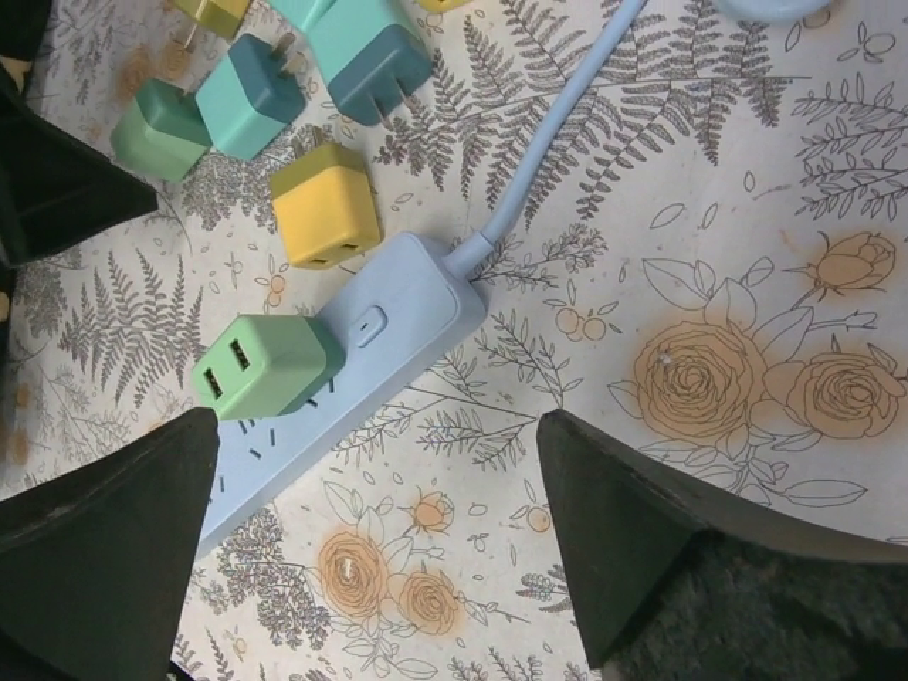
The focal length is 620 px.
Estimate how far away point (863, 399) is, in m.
0.18
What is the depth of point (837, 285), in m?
0.18
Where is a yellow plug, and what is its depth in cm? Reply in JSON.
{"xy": [322, 197], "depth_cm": 26.4}
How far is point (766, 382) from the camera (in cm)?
19.5
